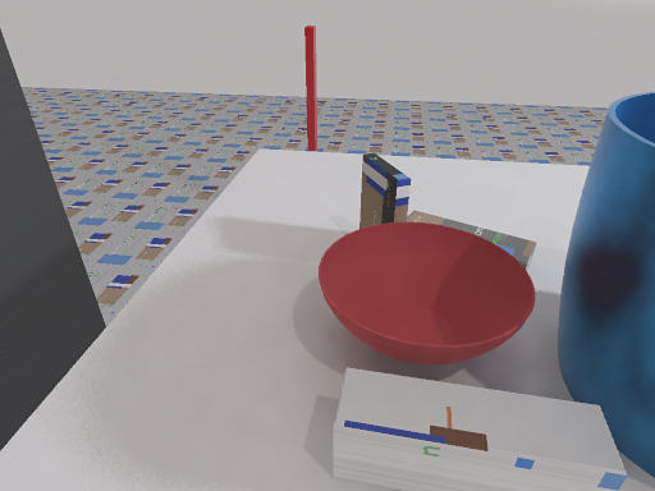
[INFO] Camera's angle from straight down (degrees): 58
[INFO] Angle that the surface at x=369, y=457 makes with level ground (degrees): 90
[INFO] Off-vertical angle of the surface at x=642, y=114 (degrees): 1
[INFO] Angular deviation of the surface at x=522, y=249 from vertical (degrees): 90
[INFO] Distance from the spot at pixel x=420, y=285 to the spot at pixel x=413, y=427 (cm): 12
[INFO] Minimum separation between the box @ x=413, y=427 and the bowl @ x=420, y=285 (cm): 1
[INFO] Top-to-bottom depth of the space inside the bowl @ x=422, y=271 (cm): 4
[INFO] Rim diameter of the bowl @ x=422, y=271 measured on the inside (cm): 11
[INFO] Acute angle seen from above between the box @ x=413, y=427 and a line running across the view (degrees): 11
